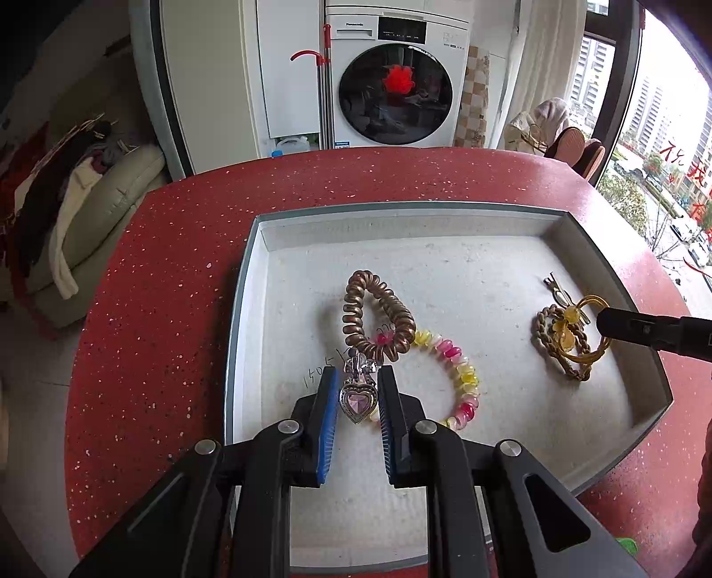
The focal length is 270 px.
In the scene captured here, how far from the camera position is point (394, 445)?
0.244 feet

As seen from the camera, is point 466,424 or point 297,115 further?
point 297,115

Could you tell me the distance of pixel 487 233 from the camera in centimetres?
22.1

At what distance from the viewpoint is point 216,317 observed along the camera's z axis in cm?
17.4

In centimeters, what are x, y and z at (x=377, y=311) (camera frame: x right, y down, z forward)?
(1.1, 0.4, 17.2)

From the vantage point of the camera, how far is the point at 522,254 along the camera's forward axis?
21.2 centimetres

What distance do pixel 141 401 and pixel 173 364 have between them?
3.8 centimetres

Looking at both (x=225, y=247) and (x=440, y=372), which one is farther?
(x=225, y=247)

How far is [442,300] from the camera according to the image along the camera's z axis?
0.179m

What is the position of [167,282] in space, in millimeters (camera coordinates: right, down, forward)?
(-165, -19, 194)

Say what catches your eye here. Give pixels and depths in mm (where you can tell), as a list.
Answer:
- grey tray (401, 214): 198 mm
- brown spiral hair tie (378, 316)
- pink-yellow bead bracelet (459, 378)
- silver heart pendant clip (358, 400): 122 mm
- washing machine (396, 85): 851 mm

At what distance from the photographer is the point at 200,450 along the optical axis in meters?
0.062

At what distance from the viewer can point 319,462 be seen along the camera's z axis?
6.9 cm

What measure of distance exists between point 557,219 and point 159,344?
0.364 metres

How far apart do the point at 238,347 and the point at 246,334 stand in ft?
0.043

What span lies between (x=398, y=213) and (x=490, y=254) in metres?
0.085

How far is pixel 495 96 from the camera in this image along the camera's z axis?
985 mm

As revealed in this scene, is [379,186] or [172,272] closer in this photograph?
[172,272]
